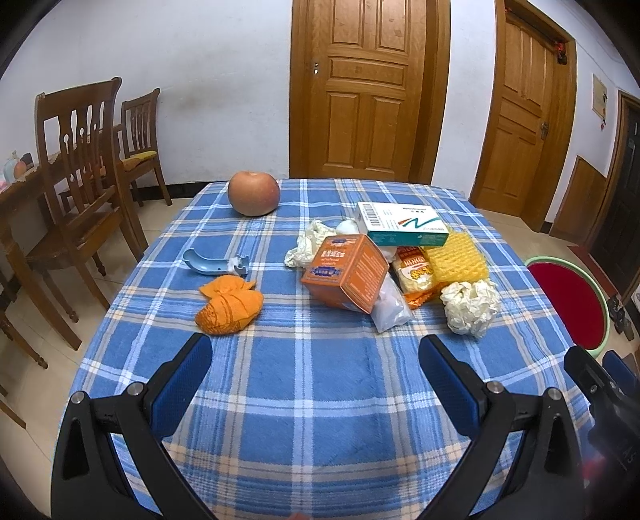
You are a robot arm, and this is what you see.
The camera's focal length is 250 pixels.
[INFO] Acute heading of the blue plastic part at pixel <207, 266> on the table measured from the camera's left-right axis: 1 deg
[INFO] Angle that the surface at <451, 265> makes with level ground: 16 deg
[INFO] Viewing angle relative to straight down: 51 deg
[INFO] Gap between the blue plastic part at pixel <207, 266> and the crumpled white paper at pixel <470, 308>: 0.183 m
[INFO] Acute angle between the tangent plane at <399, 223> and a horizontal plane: 8 deg
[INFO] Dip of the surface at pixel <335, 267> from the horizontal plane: 39 deg
